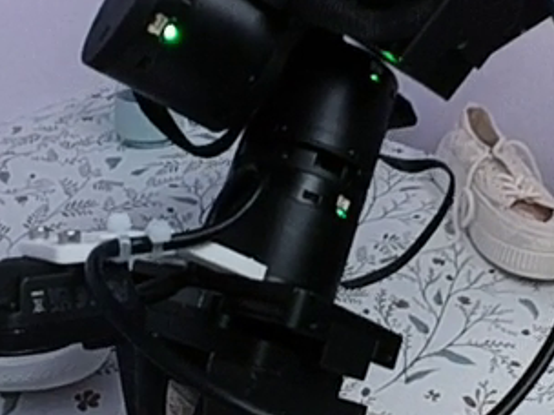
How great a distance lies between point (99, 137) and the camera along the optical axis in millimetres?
710

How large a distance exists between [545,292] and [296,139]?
0.371 meters

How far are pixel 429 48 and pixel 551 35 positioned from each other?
0.559 m

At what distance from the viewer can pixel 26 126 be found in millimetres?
732

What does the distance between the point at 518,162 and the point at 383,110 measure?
0.399m

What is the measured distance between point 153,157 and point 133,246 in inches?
19.59

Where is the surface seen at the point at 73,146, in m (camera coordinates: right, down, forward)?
(-0.230, -0.073, 0.683)

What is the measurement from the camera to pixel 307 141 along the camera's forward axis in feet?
0.752

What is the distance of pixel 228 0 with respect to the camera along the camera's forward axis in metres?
0.206

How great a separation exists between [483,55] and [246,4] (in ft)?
0.296

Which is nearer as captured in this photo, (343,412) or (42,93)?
(343,412)

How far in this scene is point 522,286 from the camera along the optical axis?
0.510m

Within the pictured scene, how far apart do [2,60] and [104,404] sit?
52.4 cm

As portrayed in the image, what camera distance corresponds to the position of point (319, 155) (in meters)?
0.233

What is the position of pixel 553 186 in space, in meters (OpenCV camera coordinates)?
(0.350, -0.034, 0.741)

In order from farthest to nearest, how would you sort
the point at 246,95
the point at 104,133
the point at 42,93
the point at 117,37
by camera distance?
the point at 42,93
the point at 104,133
the point at 246,95
the point at 117,37

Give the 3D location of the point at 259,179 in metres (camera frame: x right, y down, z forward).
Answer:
(-0.006, -0.010, 0.230)

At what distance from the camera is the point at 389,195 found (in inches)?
25.14

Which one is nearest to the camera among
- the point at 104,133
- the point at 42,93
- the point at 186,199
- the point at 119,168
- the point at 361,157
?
the point at 361,157

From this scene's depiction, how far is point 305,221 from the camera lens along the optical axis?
22.4 cm

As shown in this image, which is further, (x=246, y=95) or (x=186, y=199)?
(x=186, y=199)

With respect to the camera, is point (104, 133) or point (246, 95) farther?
point (104, 133)

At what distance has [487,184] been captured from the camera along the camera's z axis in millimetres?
567
